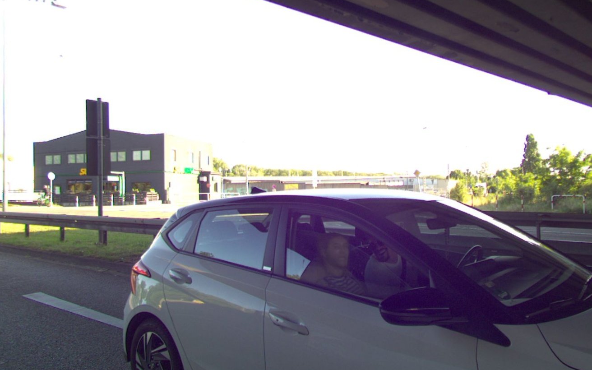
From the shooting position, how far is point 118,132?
4982 cm

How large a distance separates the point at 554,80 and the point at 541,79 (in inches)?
79.0

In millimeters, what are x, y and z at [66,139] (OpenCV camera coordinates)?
(-26186, -5048, 52094)

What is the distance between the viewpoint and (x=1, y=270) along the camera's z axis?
8841 mm

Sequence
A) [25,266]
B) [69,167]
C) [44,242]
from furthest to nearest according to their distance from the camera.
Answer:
[69,167] → [44,242] → [25,266]

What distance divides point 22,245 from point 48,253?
5.30 ft

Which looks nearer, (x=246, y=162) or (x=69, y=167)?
(x=69, y=167)

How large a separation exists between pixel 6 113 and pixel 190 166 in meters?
33.7

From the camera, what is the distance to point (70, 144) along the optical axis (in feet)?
171

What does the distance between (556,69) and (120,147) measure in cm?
4512

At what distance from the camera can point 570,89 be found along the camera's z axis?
17.5 m

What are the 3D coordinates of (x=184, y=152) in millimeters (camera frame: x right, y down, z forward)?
(-12822, -3595, 51982)

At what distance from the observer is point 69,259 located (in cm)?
927

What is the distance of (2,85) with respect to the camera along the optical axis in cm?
1952

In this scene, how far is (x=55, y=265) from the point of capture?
9.05 m

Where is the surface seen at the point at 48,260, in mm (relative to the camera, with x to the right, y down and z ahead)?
(-5291, 1568, 9783)

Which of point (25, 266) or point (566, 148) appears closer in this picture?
point (25, 266)

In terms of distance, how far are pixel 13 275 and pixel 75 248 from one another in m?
2.08

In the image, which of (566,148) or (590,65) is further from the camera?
(566,148)

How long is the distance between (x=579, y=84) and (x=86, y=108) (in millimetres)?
15857

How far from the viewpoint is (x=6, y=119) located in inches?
771

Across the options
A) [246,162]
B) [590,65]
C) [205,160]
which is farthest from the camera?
[246,162]

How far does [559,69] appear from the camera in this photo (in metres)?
13.6
